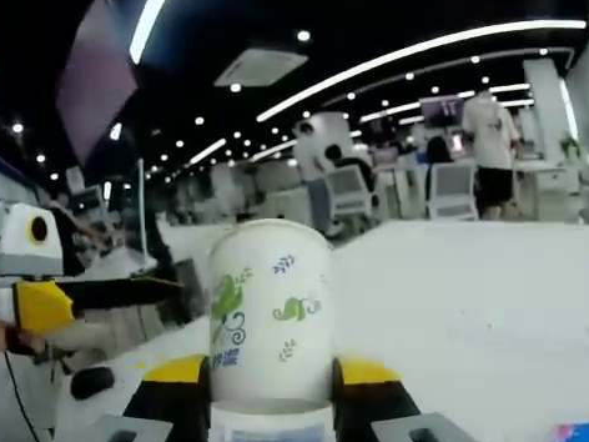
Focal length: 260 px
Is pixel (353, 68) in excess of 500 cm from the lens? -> no
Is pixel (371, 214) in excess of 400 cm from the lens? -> no
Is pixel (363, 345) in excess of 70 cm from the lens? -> no
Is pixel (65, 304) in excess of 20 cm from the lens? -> no
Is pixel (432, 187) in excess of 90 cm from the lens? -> yes
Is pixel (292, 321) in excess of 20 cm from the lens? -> no
